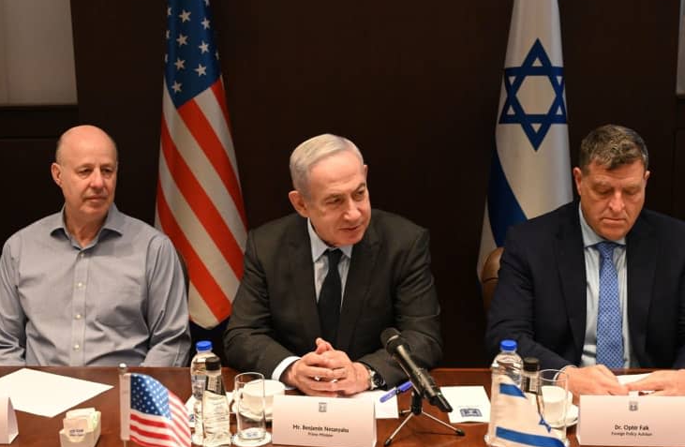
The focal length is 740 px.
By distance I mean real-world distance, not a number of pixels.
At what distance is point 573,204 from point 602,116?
1390 millimetres

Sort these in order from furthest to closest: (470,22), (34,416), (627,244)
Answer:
(470,22), (627,244), (34,416)

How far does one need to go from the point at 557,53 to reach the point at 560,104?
0.24m

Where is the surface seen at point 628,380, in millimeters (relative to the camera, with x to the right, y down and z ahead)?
(824, 454, 2142)

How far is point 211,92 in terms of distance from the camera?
12.1ft

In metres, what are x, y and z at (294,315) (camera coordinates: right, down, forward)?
(-0.16, 0.31, 2.52)

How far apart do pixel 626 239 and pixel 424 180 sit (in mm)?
1546

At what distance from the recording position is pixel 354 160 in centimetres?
244

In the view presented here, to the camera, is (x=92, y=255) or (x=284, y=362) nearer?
(x=284, y=362)

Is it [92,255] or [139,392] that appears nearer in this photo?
[139,392]

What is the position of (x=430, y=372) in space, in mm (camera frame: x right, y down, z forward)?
(278, 470, 2342)

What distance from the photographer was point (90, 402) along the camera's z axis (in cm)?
213

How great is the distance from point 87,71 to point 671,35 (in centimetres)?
306

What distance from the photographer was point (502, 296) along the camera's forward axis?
2.59 m

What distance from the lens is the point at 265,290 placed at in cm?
259

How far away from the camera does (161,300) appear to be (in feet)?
9.47

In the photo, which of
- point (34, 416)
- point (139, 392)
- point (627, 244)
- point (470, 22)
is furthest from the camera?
point (470, 22)

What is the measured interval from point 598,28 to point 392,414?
8.66ft

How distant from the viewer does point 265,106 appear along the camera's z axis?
3975 millimetres

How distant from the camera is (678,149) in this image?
387cm

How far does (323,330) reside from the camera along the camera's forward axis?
8.34 feet

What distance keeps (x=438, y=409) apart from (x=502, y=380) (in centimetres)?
43

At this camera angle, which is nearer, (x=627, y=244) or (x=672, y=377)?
(x=672, y=377)
